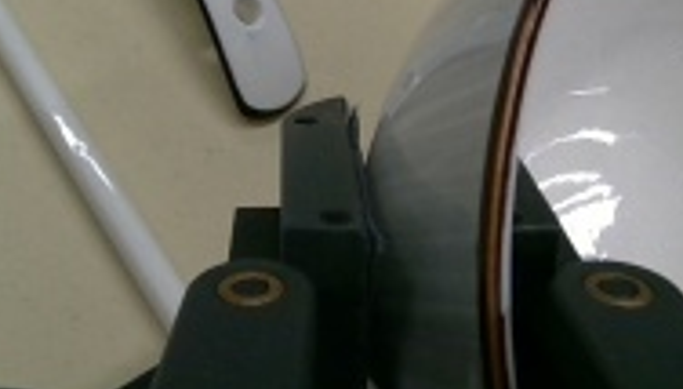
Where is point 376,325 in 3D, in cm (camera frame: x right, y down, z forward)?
(0.4, 1.4, 8.5)

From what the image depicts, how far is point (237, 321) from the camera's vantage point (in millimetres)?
68

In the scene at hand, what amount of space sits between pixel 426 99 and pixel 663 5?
3.25 inches

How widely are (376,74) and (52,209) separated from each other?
0.254 ft

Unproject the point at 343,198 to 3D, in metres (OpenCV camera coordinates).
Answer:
(0.000, 0.000, 0.083)

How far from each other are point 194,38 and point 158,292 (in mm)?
53

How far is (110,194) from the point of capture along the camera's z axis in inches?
5.59

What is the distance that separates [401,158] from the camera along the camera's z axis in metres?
0.087

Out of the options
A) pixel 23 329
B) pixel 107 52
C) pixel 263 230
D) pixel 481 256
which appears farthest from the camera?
pixel 107 52

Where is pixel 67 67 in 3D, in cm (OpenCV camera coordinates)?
(-5.2, -2.4, 14.6)

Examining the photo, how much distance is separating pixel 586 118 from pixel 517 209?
8.3cm

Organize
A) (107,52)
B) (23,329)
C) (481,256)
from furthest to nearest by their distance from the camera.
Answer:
1. (107,52)
2. (23,329)
3. (481,256)

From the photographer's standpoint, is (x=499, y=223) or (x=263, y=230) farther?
(x=263, y=230)

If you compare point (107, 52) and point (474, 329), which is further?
point (107, 52)

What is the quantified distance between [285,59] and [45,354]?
2.92 inches

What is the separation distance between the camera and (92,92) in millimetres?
147

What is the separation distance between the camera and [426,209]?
79 millimetres

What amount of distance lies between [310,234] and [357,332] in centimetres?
1.1

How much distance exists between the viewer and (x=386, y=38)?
18.3cm

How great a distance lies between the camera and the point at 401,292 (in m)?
0.081

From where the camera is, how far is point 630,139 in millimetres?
159

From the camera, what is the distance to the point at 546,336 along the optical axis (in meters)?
0.072

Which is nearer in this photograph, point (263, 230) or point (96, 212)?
point (263, 230)
